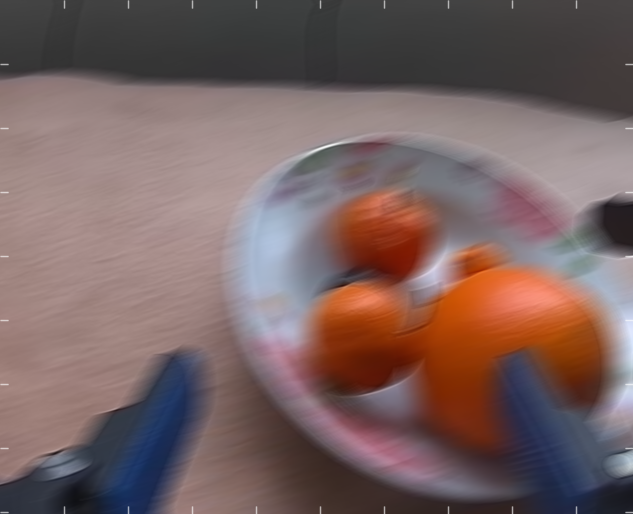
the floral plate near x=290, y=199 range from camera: 22.5 cm.
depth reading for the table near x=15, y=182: 22.7 cm.
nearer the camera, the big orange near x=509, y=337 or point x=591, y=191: The big orange near x=509, y=337.
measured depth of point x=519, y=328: 14.5 cm.
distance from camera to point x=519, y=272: 16.4 cm.
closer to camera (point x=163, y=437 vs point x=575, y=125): Point x=163, y=437.
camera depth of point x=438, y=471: 15.6 cm.
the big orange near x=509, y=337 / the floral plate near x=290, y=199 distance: 11.5 cm.
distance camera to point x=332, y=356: 16.9 cm.
